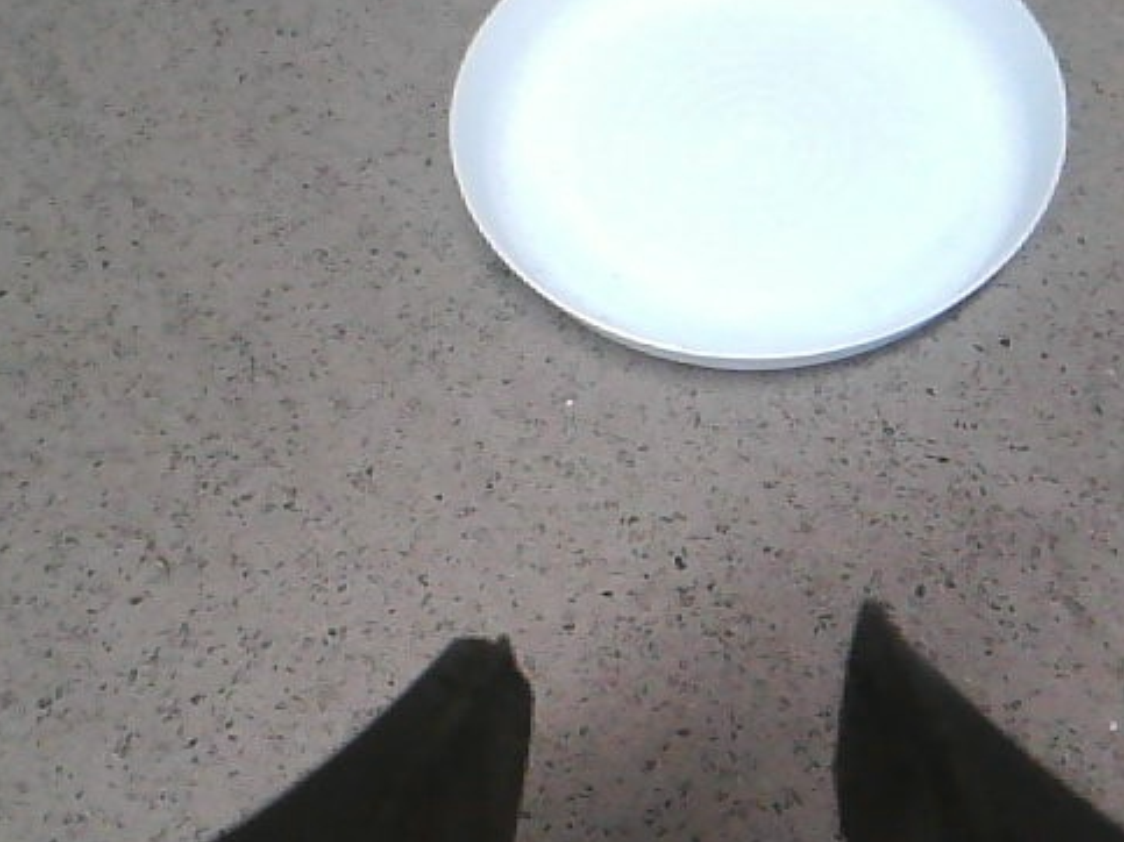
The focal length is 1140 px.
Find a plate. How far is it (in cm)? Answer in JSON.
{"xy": [752, 161], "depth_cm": 35.4}
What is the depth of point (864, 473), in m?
0.31
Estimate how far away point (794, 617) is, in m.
0.29
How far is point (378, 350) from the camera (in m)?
0.33
